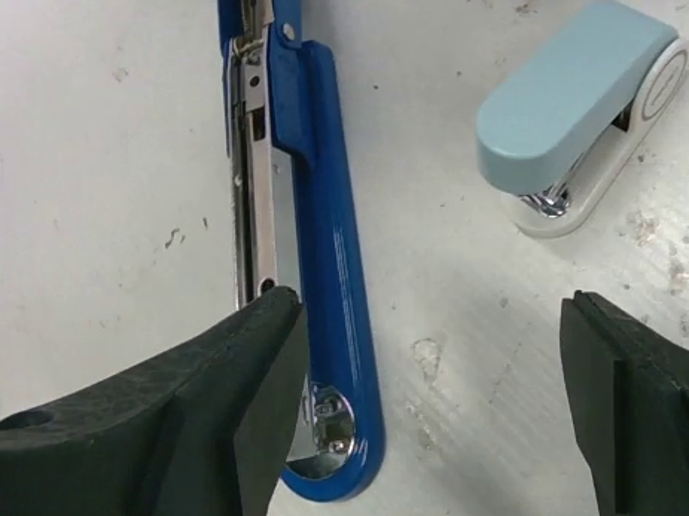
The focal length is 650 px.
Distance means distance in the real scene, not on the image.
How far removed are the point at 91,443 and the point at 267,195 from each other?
14.1cm

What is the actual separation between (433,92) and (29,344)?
0.646 ft

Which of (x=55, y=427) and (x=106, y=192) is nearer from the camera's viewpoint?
(x=55, y=427)

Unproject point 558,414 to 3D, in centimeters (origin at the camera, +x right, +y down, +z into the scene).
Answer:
(6.0, 4.3, 17.5)

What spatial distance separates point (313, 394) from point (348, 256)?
0.147 feet

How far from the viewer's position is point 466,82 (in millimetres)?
205

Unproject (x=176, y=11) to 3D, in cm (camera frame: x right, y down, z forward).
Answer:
(-6.9, -10.4, 28.0)

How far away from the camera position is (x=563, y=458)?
0.565 feet

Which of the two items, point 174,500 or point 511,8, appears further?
point 511,8

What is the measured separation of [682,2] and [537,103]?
0.073m

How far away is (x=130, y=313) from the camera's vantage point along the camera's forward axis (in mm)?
263

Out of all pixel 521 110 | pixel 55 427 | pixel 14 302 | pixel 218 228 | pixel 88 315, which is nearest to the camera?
pixel 55 427

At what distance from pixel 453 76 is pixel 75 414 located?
0.162m

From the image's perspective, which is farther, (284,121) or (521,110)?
(284,121)

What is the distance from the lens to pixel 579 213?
0.581 feet

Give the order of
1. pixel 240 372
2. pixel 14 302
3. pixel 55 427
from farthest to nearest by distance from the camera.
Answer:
pixel 14 302, pixel 240 372, pixel 55 427

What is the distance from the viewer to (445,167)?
0.204 metres

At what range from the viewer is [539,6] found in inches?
7.72

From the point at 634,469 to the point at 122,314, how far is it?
0.696ft

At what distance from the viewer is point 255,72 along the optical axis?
0.217m

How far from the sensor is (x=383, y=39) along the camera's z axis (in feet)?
0.737

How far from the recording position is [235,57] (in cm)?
22.1

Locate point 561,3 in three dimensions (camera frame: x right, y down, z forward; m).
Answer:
(0.069, -0.081, 0.192)
